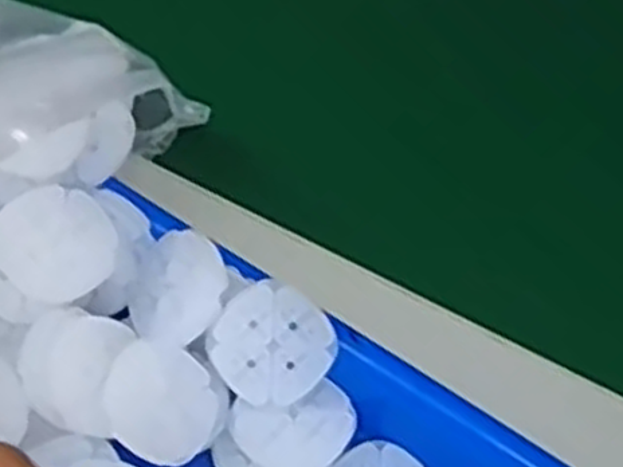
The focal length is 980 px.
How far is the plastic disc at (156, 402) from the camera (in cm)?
29.4
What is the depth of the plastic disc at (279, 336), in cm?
29.7
